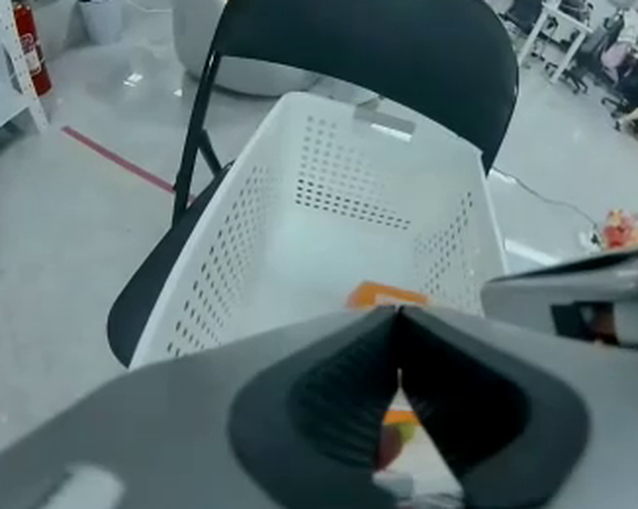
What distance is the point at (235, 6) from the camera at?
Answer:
about 31.6 cm
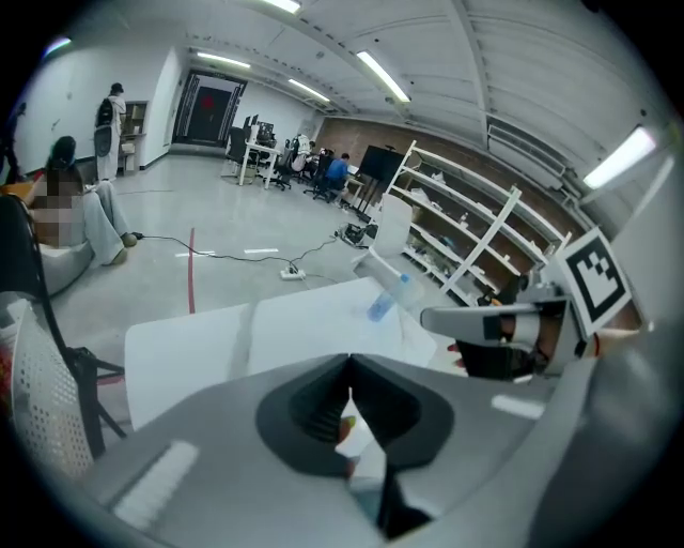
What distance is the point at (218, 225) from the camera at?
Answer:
about 130.5 cm
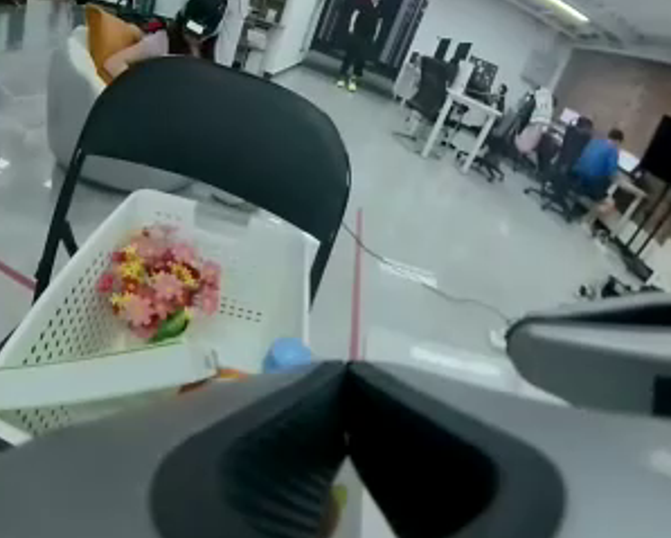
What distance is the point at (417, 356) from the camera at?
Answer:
about 65.1 cm
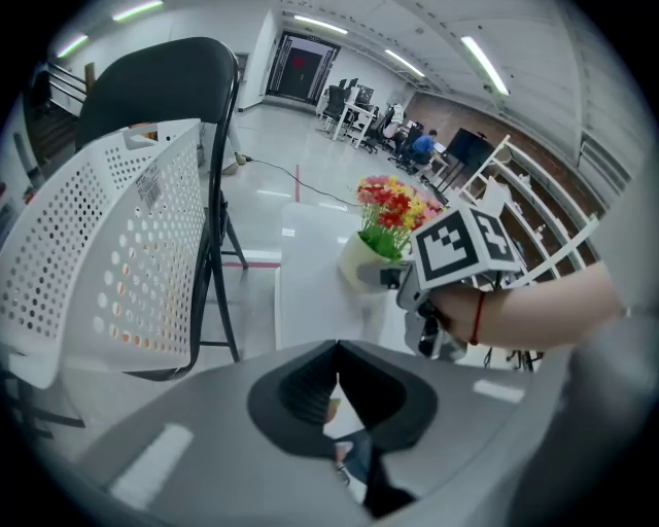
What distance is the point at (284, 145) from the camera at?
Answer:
about 162.8 cm
